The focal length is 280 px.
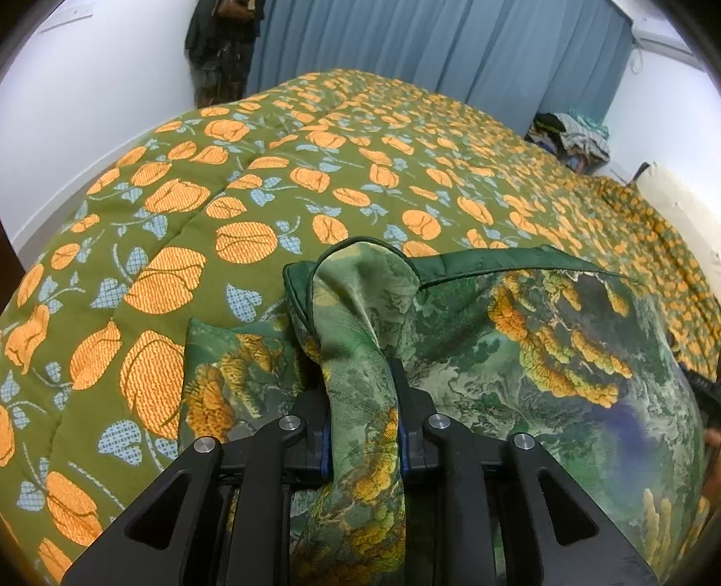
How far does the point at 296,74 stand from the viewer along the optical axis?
1.591 metres

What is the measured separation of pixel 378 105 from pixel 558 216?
442mm

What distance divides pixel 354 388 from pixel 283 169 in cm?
19.2

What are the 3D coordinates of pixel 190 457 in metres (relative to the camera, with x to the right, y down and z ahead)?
(-0.046, 0.044, 0.056)

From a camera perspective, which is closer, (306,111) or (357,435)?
(357,435)

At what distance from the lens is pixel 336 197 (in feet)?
0.676

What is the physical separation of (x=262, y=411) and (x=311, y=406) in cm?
2.2

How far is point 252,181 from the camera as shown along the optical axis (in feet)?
0.626

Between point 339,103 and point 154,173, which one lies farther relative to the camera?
point 339,103

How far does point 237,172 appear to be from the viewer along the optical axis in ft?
0.676

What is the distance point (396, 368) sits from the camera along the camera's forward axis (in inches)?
4.00

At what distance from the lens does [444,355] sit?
0.122 metres

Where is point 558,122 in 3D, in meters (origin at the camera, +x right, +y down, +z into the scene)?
(1.560, -1.354, 1.501)

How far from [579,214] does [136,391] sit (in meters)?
0.791

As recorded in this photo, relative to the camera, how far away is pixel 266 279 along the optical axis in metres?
0.138

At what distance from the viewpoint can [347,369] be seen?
3.49 inches

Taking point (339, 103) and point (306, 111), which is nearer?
point (306, 111)

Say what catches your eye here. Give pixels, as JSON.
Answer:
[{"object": "large green garment", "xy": [542, 361]}]
